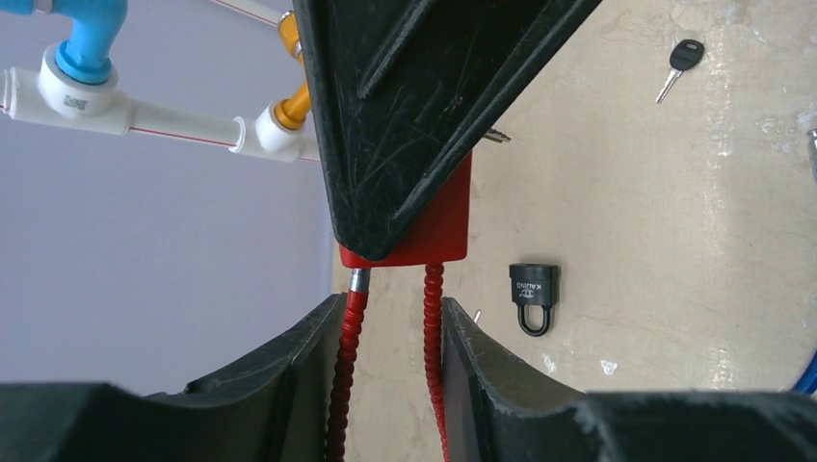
Compared with panning right, does panning the camera left carry more or less chance of the key at (688, 53) blocking the middle of the view?
[A] less
[B] more
Answer: [A]
Which way should the camera pan to bring the key at (688, 53) to the middle of the frame: left or right?
[A] left
[B] right
Answer: [B]
